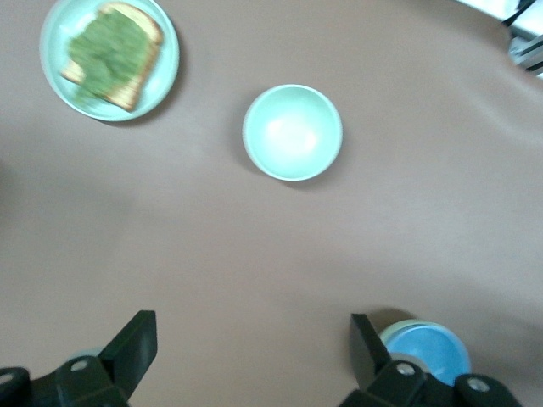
**Question:** Estimate the blue bowl near (293, 131)'s real width, not how big it looks in the image. Roughly is fine.
**Answer:** About 14 cm across.

**Question:** What is the depth value of the blue bowl near (293, 131)? Roughly is fine.
**Answer:** Its depth is about 51 cm.

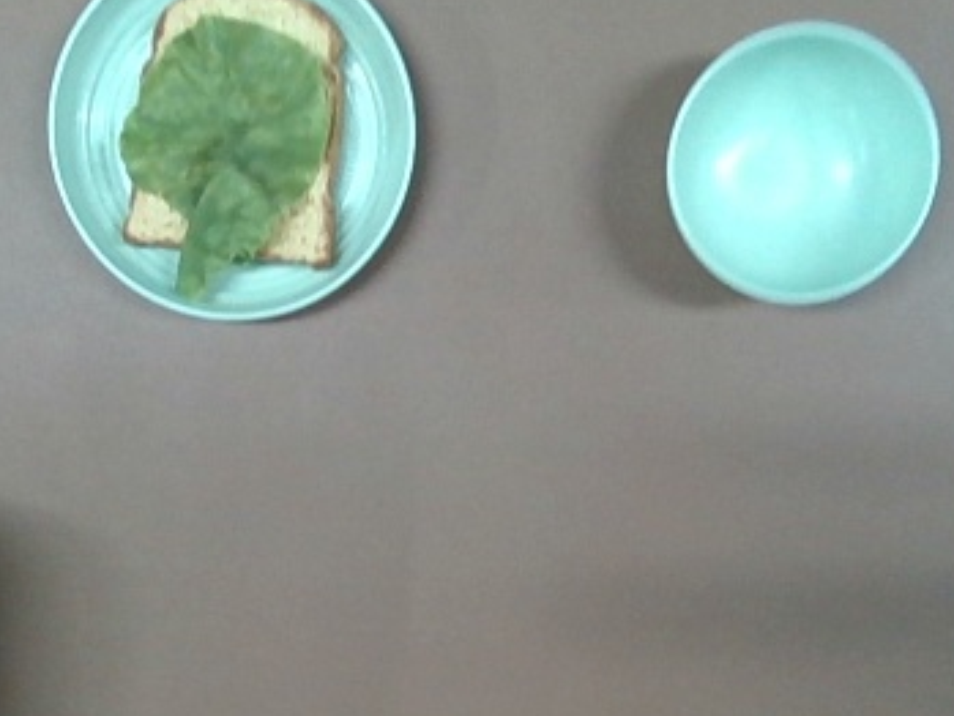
**Question:** Estimate the green bowl near (805, 151)'s real width, not how big it looks in the image. Roughly is fine.
**Answer:** About 13 cm across.

**Question:** What is the depth value of the green bowl near (805, 151)? Roughly is fine.
**Answer:** Its depth is about 57 cm.

